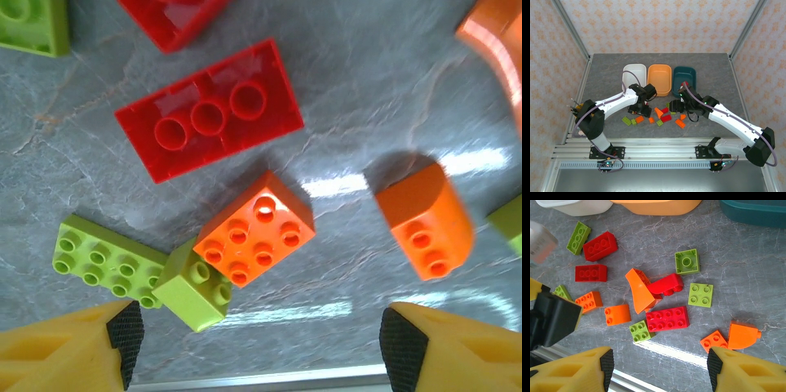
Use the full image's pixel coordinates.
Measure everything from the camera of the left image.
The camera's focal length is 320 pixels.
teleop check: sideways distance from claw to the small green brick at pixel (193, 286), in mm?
left: 30 mm
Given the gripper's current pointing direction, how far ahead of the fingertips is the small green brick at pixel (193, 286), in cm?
4.2 cm
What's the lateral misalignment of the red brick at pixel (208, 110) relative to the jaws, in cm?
left: 2.0 cm
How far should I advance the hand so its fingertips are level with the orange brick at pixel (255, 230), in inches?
2.0 in
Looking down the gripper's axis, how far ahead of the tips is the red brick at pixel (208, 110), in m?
0.053 m
